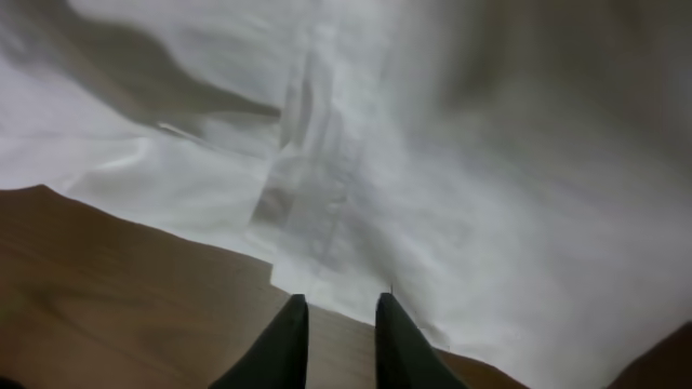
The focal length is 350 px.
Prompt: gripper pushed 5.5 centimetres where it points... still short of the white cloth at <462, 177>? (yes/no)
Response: Yes

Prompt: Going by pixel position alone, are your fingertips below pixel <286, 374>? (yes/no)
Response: No.

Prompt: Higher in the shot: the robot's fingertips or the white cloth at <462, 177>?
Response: The white cloth at <462, 177> is higher in the shot.

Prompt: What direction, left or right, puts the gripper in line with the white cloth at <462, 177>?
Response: The answer is right.

